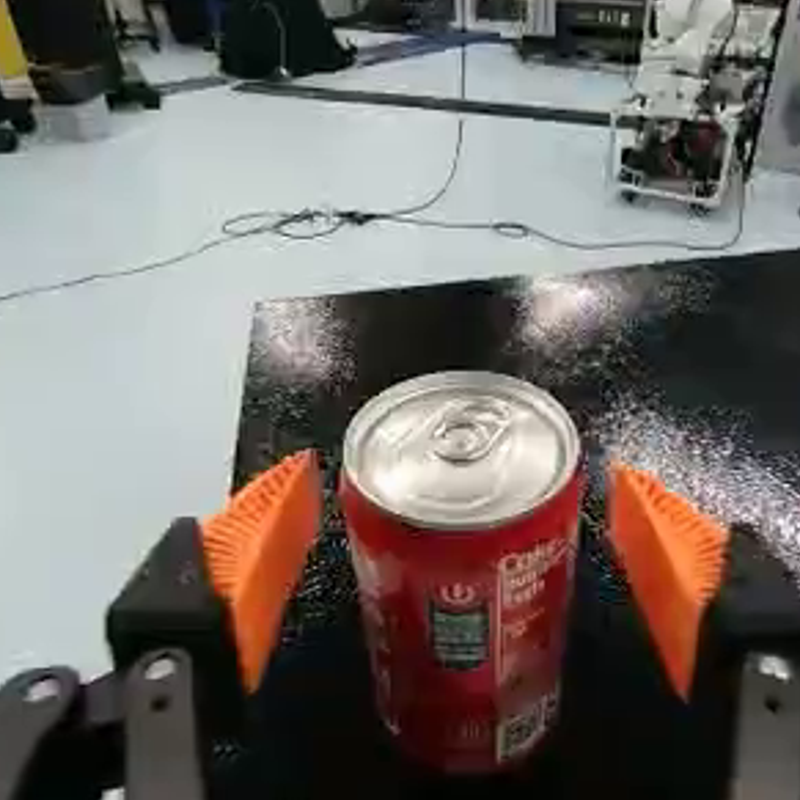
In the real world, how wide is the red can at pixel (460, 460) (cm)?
Around 5.7 cm across.
